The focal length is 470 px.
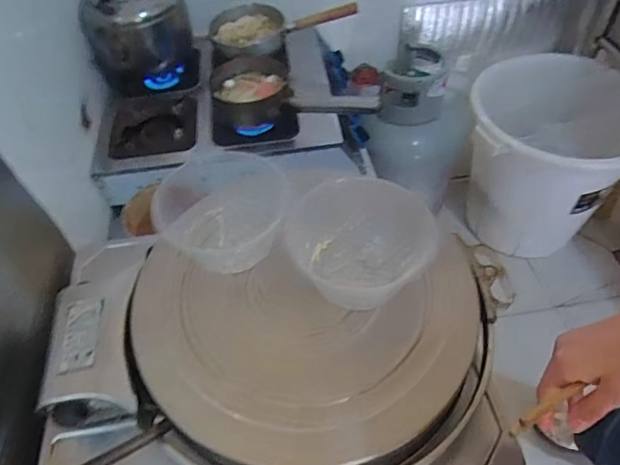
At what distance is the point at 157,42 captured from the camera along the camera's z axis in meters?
1.033

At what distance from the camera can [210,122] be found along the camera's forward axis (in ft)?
3.175

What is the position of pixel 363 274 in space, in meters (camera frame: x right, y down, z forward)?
(0.066, 0.052, 0.587)

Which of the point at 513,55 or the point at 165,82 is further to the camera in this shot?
the point at 513,55

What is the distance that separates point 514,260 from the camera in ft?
5.246

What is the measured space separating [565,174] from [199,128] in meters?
1.039

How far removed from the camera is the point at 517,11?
1382 mm

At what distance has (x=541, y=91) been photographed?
56.02 inches

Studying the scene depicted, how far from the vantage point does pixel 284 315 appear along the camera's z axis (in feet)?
1.773

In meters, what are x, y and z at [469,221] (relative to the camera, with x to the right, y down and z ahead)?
(0.516, -0.036, 1.550)

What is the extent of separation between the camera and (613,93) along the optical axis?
4.452 ft

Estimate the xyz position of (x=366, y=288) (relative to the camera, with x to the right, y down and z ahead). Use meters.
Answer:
(0.068, 0.068, 0.574)

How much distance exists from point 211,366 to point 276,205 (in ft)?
0.724

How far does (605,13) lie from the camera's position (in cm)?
138.6

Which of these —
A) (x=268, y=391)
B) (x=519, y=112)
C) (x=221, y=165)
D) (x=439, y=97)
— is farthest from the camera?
(x=519, y=112)

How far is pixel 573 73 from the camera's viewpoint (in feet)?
4.650

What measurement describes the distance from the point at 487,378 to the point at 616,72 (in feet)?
4.044

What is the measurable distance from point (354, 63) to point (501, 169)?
0.531 metres

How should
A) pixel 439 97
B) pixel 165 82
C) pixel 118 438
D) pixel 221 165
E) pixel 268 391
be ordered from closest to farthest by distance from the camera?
1. pixel 268 391
2. pixel 118 438
3. pixel 221 165
4. pixel 165 82
5. pixel 439 97

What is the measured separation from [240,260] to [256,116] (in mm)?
459

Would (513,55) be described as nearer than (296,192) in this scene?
No

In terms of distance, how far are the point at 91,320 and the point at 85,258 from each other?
0.217m

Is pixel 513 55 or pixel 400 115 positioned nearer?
pixel 400 115
